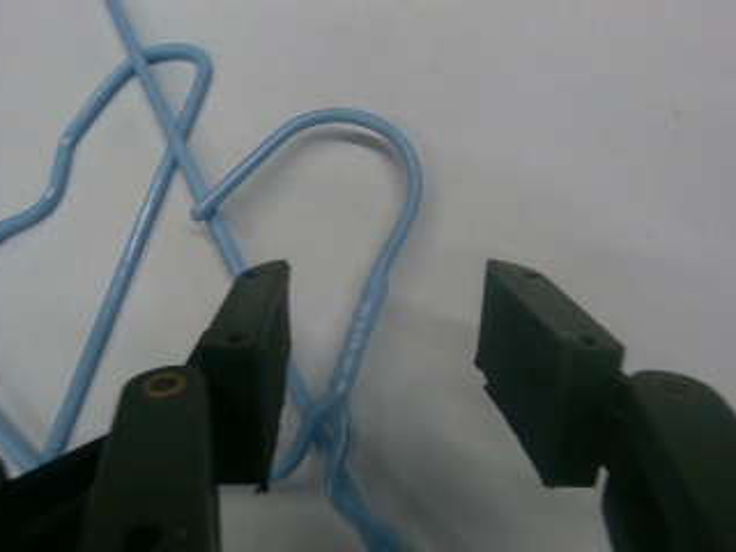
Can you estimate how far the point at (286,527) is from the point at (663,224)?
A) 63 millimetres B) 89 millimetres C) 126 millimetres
C
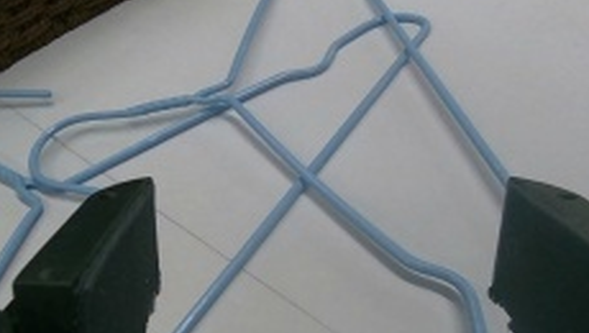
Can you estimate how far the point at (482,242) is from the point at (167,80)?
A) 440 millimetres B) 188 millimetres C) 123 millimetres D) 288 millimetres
B
